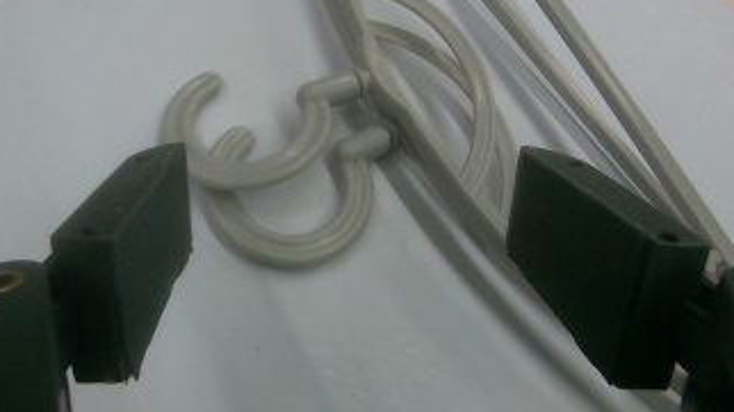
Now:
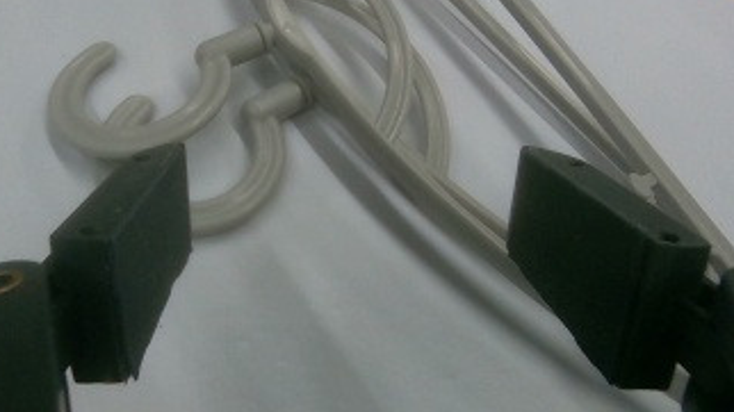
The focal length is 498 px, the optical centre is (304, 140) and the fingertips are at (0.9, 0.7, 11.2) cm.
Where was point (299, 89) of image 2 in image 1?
[388, 135]
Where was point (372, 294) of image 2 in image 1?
[443, 336]
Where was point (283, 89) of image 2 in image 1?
[373, 133]
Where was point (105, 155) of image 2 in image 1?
[211, 185]
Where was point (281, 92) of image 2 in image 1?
[371, 135]
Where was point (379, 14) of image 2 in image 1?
[466, 67]
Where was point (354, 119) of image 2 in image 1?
[432, 160]
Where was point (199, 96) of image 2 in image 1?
[301, 138]
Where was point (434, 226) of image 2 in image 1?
[502, 275]
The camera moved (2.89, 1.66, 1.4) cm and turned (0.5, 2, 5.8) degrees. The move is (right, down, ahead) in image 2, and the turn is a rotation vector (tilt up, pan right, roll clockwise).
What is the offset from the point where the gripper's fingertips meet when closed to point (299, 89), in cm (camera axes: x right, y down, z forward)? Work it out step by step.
Same point in image 1: (388, 135)
Lens distortion: small
Without the rotation = (388, 135) rotated by (-0.5, -2, -5.8) degrees = (370, 132)
Parallax in x = 370 - 299 = 71 px
Pixels from centre = 370 - 304 = 66 px
Depth = (focal length · move right - pixels from centre · move ahead) / parallax = (498 · 2.89 - 66 · 1.4) / 71 = (1439.22 - 92.4) / 71 = 1346.82 / 71 = 19.0 cm
Right of the camera = (x - centre x) · depth / focal length = (299 - 304) · 19.0 / 498 = -0.2 cm
Down from the camera = (y - centre y) · depth / focal length = (89 - 140) · 19.0 / 498 = -1.9 cm
Offset = (right, down, depth) - fingertips = (-0.2, -1.9, 19.0) - (0.9, 0.7, 11.2) = (-1.1, -2.6, 7.8) cm
Between the fingers? no
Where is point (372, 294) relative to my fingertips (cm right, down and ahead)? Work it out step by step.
Same point in image 1: (443, 336)
Lens distortion: small
Without the rotation = (443, 336) rotated by (-0.5, -2, -5.8) degrees = (444, 325)
Parallax in x = 444 - 372 = 72 px
Pixels from centre = 444 - 304 = 140 px
Depth = (focal length · move right - pixels from centre · move ahead) / parallax = (498 · 2.89 - 140 · 1.4) / 72 = (1439.22 - 196) / 72 = 1243.22 / 72 = 17.3 cm
Right of the camera = (x - centre x) · depth / focal length = (372 - 304) · 17.3 / 498 = 2.4 cm
Down from the camera = (y - centre y) · depth / focal length = (294 - 140) · 17.3 / 498 = 5.3 cm
Offset = (right, down, depth) - fingertips = (2.4, 5.3, 17.3) - (0.9, 0.7, 11.2) = (1.5, 4.6, 6.1) cm
Between the fingers? no
